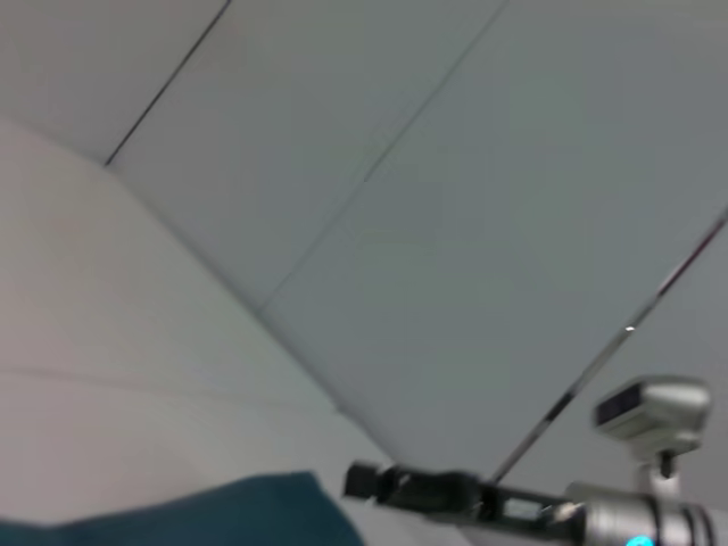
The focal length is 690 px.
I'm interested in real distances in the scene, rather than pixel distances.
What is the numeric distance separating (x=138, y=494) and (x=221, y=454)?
0.419ft

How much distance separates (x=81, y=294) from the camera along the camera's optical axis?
0.624 metres

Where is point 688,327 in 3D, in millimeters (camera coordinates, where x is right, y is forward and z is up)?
(363, 764, -54)

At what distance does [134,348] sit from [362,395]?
367 millimetres

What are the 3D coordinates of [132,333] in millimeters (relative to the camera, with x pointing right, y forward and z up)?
(-202, 630, -51)

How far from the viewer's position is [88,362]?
1.710 ft

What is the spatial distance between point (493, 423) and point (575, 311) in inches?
6.45

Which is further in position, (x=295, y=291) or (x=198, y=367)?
(x=295, y=291)

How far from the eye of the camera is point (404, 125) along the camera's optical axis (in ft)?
3.132

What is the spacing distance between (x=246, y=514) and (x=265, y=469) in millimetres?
104

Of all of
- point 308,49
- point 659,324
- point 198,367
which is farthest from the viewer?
point 308,49

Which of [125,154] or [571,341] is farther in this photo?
[125,154]

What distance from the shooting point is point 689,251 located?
78.0cm

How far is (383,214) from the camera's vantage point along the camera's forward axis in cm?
93.9

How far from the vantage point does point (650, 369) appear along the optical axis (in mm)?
770

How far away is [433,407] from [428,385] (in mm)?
29

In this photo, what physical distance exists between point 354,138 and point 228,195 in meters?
0.215

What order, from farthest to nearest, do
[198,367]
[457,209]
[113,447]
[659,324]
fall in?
1. [457,209]
2. [659,324]
3. [198,367]
4. [113,447]

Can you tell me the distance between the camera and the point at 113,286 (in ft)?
2.292

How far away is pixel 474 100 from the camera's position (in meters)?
0.920

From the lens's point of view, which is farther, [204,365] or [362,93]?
[362,93]

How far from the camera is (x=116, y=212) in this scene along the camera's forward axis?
94.6cm

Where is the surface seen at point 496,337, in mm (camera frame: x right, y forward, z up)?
(170, 843, -73)
